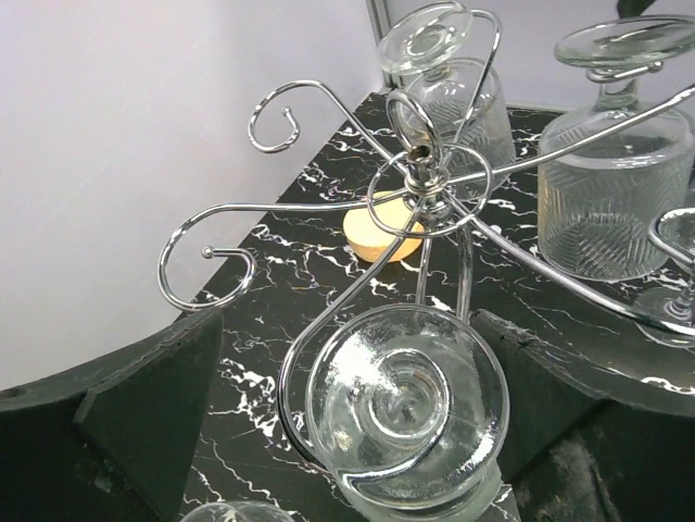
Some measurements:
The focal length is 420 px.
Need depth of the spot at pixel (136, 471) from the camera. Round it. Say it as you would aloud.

Nine centimetres

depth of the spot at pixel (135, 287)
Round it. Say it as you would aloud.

Fifty-seven centimetres

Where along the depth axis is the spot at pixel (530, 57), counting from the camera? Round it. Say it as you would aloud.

Sixty-eight centimetres

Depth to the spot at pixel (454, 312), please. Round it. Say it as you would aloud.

Fifty centimetres

